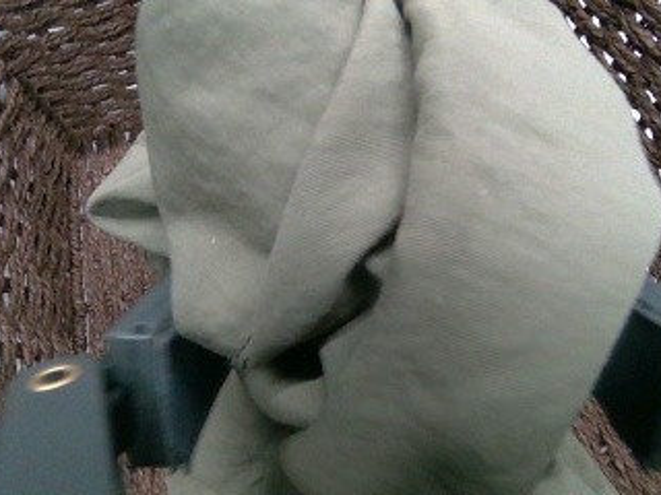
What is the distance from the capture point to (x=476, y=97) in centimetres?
5.0

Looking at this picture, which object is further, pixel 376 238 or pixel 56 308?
pixel 56 308

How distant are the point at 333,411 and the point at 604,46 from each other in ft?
0.607

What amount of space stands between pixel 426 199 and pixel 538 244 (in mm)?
13

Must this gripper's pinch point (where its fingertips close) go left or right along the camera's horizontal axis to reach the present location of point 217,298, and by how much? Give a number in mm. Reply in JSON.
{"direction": "left", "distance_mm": 31}

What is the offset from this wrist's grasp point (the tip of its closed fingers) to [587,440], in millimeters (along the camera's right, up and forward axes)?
(94, -74, 70)

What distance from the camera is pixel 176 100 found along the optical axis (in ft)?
0.210

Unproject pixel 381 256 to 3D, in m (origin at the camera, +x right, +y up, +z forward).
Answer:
(0.007, -0.001, 0.057)

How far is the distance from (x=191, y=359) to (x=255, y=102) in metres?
0.042

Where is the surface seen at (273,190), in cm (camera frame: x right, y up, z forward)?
(-0.8, 0.8, 6.2)

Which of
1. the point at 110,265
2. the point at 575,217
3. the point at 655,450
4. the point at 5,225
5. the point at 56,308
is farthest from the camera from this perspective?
the point at 110,265

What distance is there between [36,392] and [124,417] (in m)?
0.014

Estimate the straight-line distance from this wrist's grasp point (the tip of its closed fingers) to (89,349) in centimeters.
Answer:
16.8

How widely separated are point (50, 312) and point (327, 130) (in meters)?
0.189

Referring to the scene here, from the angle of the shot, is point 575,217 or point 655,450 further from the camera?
point 655,450

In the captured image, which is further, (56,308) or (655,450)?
(56,308)

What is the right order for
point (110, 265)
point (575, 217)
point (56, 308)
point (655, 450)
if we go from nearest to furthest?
point (575, 217), point (655, 450), point (56, 308), point (110, 265)

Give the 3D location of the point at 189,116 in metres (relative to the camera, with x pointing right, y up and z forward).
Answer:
(-0.020, 0.019, 0.064)

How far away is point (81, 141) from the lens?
25.8 centimetres

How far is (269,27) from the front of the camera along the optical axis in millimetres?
58

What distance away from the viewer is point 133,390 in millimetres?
68

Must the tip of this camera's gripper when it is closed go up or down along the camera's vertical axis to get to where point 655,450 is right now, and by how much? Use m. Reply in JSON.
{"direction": "down", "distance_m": 0.026}

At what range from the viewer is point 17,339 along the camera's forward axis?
0.172m

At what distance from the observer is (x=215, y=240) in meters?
0.067

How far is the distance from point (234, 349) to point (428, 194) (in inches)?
1.44

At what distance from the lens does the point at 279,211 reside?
0.062m

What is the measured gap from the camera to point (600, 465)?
178 millimetres
